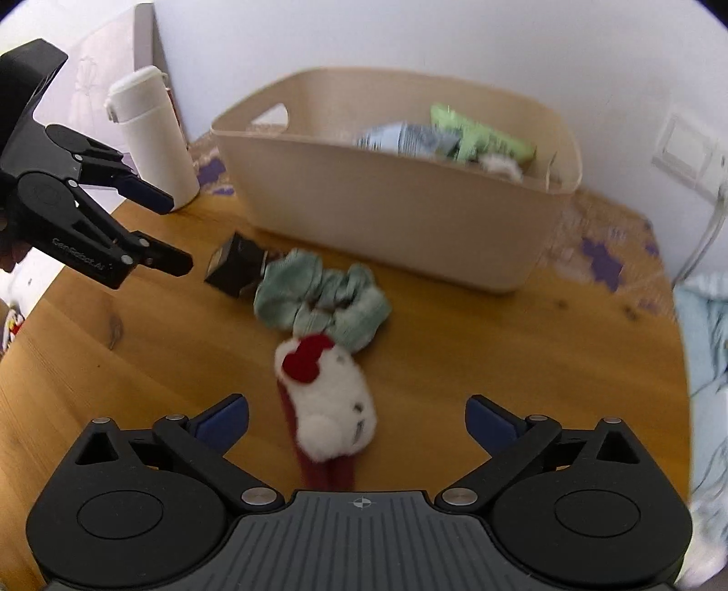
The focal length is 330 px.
From the viewpoint of this photo, the spot at pixel [364, 187] is 8.4 in away.
The spot at pixel [297, 66] has a depth from the camera of 14.7 in.
Relative to the camera, the spot at pixel [583, 234] sits at a depth of 12.1 in.
